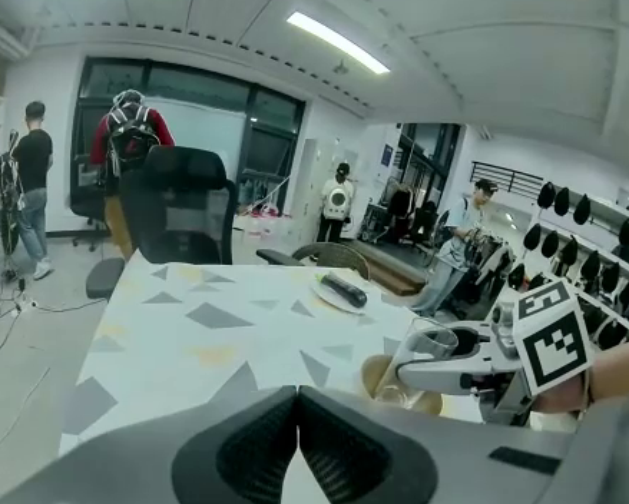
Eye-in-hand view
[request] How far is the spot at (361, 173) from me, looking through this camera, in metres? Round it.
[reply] It's about 4.3 m away.
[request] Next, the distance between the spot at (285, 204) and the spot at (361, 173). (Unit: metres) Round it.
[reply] Roughly 1.7 m.
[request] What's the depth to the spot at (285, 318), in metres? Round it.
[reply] Its depth is about 0.4 m.
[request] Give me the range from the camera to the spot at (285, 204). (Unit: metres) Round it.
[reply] Approximately 3.8 m.
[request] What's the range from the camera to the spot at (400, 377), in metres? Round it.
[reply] 0.2 m.
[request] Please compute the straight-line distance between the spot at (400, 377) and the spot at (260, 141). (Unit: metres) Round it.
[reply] Roughly 3.9 m.
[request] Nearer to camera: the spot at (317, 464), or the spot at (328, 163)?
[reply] Closer: the spot at (317, 464)
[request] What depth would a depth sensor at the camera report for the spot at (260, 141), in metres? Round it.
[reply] 3.4 m.
